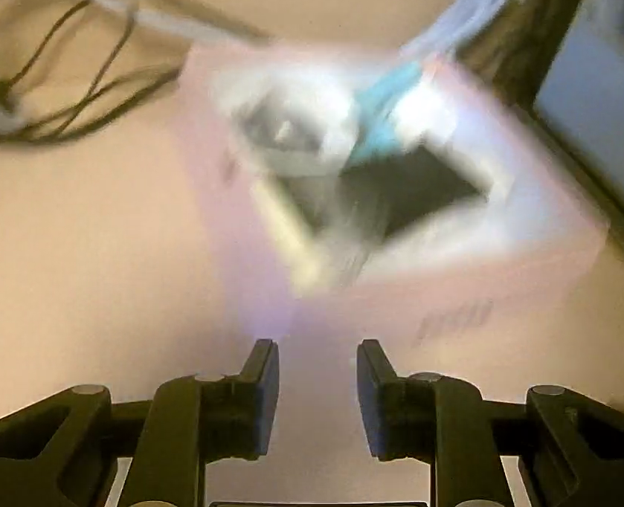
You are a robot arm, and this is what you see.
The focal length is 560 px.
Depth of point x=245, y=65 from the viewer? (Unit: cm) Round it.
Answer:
About 34 cm.
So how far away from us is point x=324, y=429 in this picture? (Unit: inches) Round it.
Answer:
About 9 in.
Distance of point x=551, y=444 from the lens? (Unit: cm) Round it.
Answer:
About 8 cm.
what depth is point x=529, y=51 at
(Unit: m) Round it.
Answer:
About 0.46 m.
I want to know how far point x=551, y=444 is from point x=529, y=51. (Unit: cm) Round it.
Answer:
About 47 cm.
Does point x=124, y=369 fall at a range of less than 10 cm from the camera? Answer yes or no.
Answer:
No.
